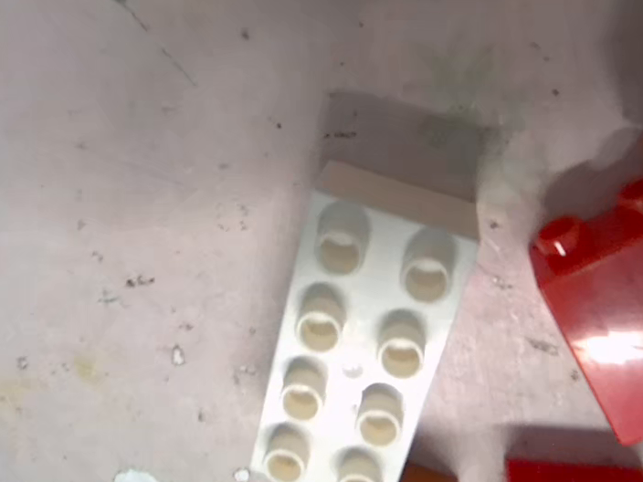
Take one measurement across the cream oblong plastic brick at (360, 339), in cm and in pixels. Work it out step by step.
True size ≈ 3.2 cm
Opposite edges: (283, 316), (438, 363)
Apparent size = √((438 - 283)² + (363 - 316)²) = 162 px
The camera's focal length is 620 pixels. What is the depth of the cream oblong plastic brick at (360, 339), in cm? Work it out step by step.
Distance = focal length × true size / apparent size = 620 × 3.2 / 162 = 12.2 cm
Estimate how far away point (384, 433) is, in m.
0.129
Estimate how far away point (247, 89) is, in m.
0.131
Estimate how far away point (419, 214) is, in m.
0.118
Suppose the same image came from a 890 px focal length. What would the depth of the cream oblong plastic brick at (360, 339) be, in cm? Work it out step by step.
Distance = focal length × true size / apparent size = 890 × 3.2 / 162 = 17.6 cm
